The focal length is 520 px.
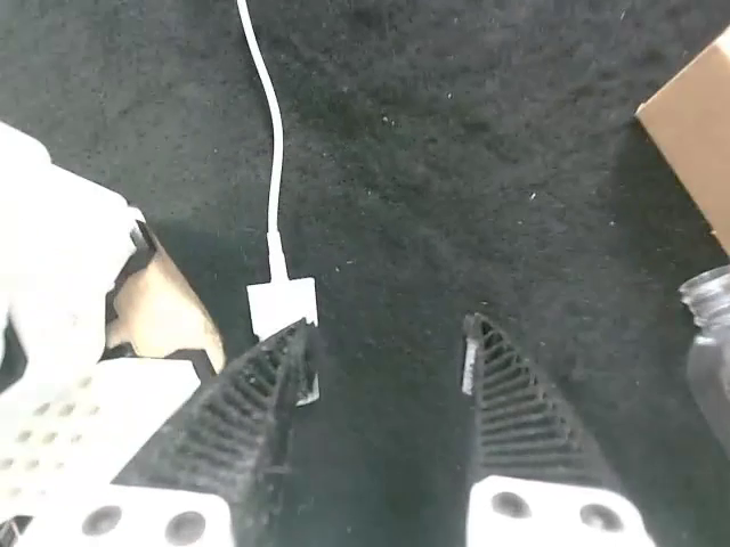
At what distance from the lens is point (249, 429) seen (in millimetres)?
93

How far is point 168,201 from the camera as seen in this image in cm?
19.9

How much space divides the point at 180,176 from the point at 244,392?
12.3cm

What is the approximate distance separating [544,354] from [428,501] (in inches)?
2.60

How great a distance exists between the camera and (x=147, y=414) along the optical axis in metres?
0.174

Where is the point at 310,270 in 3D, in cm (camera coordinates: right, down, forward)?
(-1.8, 0.2, 19.3)

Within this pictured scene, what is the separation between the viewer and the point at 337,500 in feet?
0.605

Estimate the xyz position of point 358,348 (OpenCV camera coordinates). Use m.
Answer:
(0.000, 0.030, 0.189)

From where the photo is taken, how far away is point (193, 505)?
0.247 feet

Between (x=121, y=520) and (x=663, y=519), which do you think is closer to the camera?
(x=121, y=520)

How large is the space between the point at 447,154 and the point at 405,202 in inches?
0.94

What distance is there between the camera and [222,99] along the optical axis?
20.2 centimetres

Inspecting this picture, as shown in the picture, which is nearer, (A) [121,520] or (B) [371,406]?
(A) [121,520]

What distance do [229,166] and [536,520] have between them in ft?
0.538

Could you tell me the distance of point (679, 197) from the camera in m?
0.187

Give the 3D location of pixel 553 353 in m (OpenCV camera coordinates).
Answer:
(0.069, 0.031, 0.184)

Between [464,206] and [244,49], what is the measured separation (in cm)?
10.5

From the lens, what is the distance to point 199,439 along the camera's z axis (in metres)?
0.090

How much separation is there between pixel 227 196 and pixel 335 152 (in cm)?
4.5

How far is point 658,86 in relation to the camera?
19.2 cm
